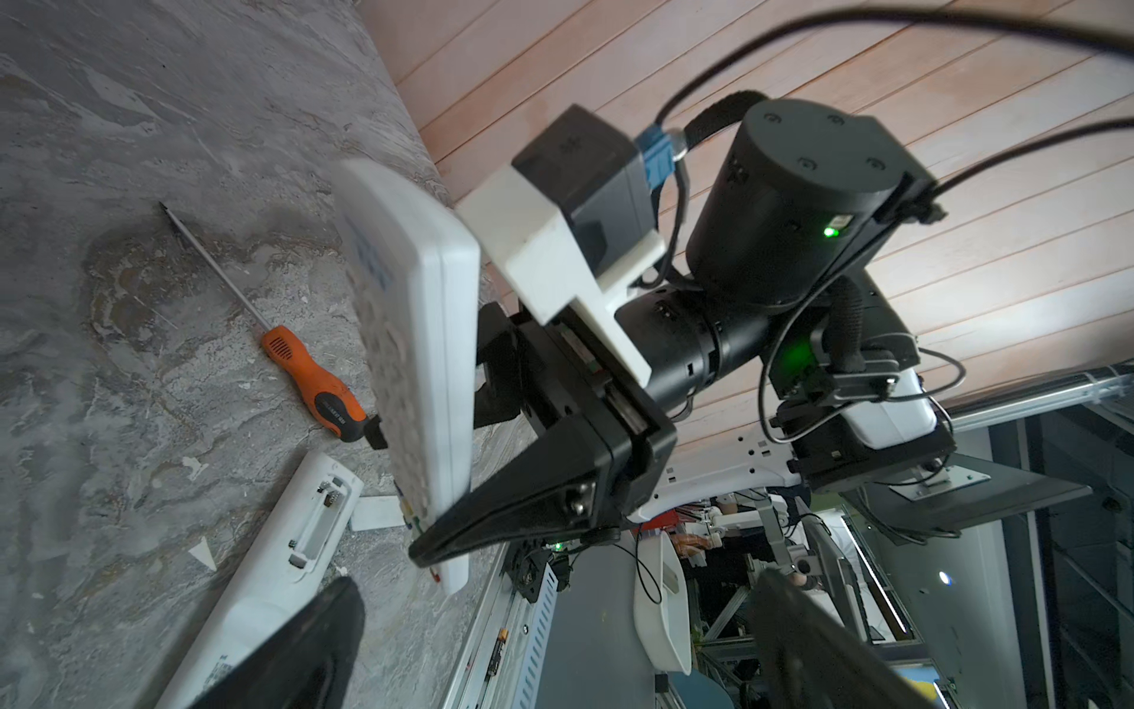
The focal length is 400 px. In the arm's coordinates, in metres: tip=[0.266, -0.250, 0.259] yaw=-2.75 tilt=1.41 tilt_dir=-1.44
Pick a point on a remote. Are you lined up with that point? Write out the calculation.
Remote: at (417, 368)
Going straight down, the gripper lands at: (97, 702)
Gap right in the picture ≈ -0.045 m (as if seen from straight overhead; perspective puts the point's pixel right of the landing spot)
Gap up in the picture ≈ 0.038 m
Picture right, in the arm's axes = (cos(yaw), sin(yaw)) = (cos(-2.75), sin(-2.75)) = (-0.924, -0.382)
Picture up, in the arm's axes = (-sin(yaw), cos(yaw)) = (0.382, -0.924)
Move = gap right × picture right + gap up × picture up = -0.045 × (-0.924, -0.382) + 0.038 × (0.382, -0.924) = (0.056, -0.018) m
Target = tip + move = (0.266, -0.250) + (0.056, -0.018) = (0.322, -0.268) m
Distance to move = √(0.056² + (-0.018)²) = 0.059 m
Lined up (within 0.02 m)? 0.059 ≥ 0.02, so no
